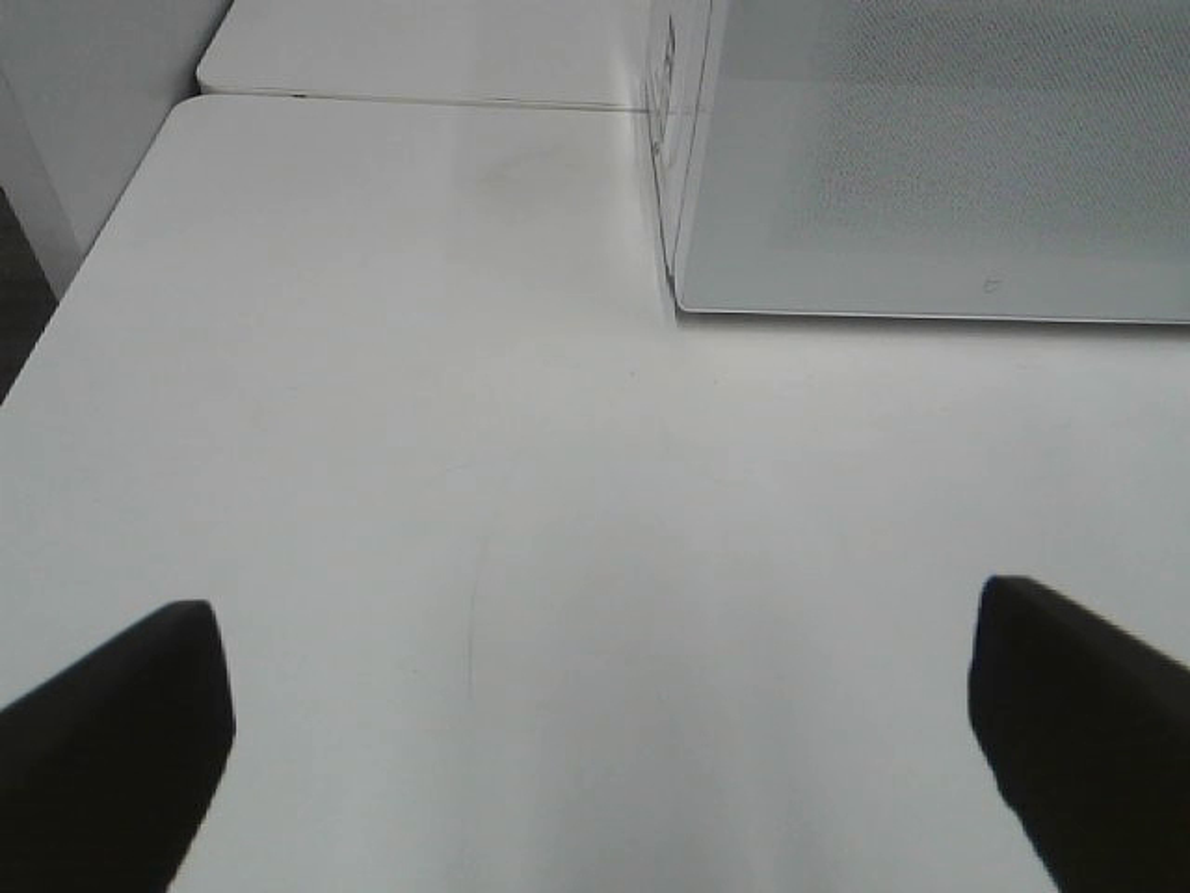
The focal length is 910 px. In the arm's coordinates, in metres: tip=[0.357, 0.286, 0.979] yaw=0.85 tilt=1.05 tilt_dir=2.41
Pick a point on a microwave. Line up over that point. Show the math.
Microwave: pixel (973, 159)
Spot straight below the gripper: below the image
Error right in the image ≈ 0.196 m
Error up in the image ≈ 0.330 m
Image right, in the arm's axes = (cos(yaw), sin(yaw)) = (cos(0.85), sin(0.85)) = (0.660, 0.751)
Image up, in the arm's axes = (-sin(yaw), cos(yaw)) = (-0.751, 0.660)
Move = error right * image right + error up * image up = 0.196 * (0.660, 0.751) + 0.330 * (-0.751, 0.660) = (-0.118, 0.365) m
Target = tip + move = (0.357, 0.286) + (-0.118, 0.365) = (0.239, 0.651) m
Length of the move = sqrt((-0.118)^2 + 0.365^2) = 0.384 m
Already lined up (within 0.02 m)? 0.384 >= 0.02, so no
